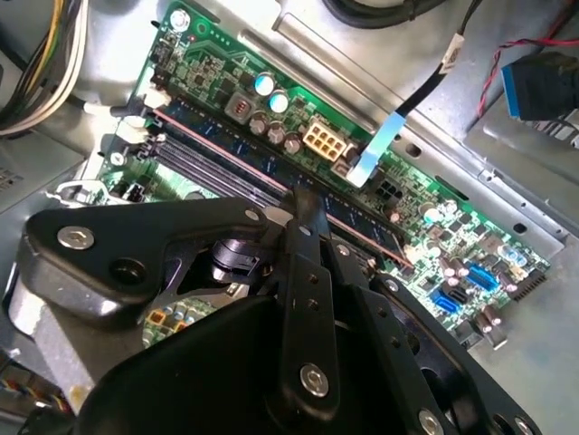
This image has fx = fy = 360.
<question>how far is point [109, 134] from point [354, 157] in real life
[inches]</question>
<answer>4.8 inches</answer>
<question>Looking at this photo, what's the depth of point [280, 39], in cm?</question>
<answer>16.2 centimetres</answer>
